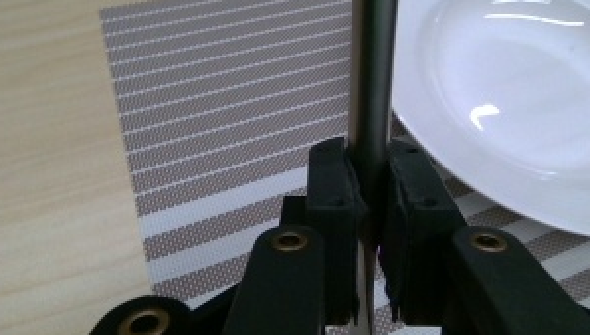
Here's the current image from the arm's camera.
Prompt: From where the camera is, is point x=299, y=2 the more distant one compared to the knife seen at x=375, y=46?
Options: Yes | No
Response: Yes

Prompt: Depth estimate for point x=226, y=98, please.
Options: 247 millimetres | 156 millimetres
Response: 247 millimetres

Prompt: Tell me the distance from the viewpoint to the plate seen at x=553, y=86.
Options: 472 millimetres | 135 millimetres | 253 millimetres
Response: 253 millimetres

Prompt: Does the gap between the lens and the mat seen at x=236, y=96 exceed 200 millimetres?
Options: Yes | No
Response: Yes

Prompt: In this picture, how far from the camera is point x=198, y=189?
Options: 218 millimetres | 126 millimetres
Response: 218 millimetres

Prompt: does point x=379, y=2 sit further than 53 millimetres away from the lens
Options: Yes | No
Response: Yes

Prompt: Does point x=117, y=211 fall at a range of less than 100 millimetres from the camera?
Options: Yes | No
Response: No

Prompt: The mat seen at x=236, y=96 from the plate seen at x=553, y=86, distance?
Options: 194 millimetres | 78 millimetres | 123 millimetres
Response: 194 millimetres

